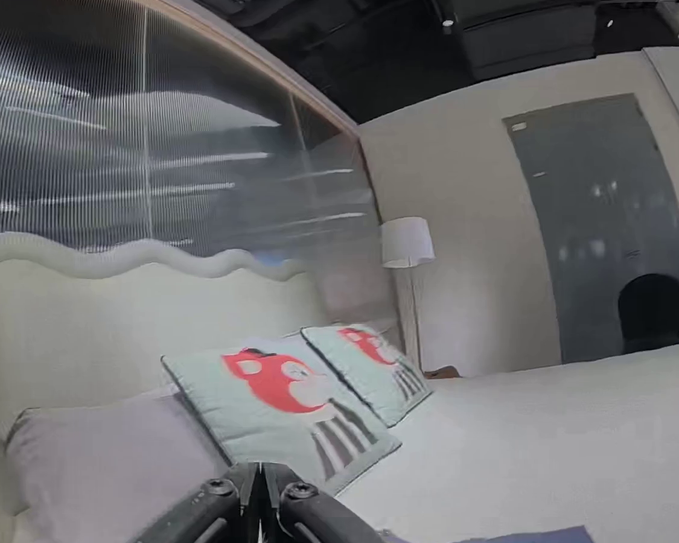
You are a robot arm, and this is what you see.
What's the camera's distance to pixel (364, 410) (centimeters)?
Roughly 71.3 centimeters from the viewpoint.
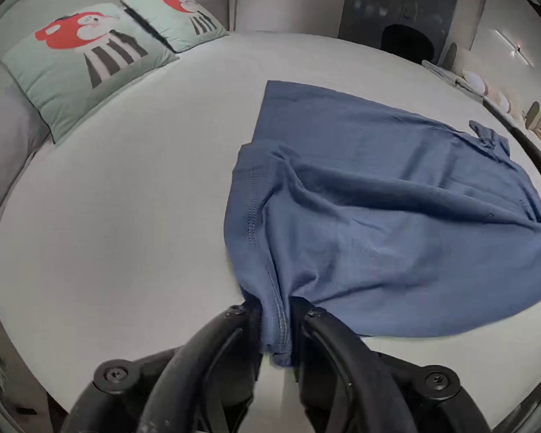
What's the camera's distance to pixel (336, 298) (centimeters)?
Roughly 11.9 centimeters from the viewpoint.
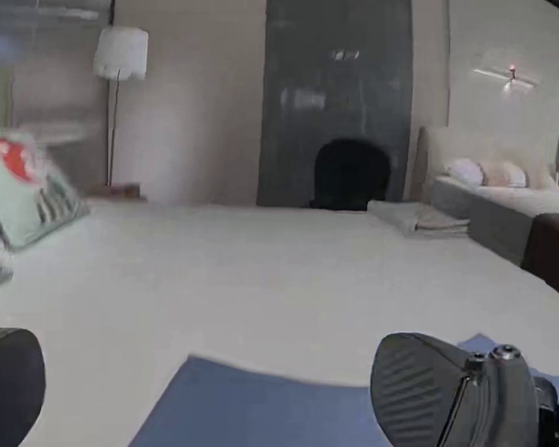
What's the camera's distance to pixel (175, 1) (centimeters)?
Roughly 231.1 centimeters from the viewpoint.
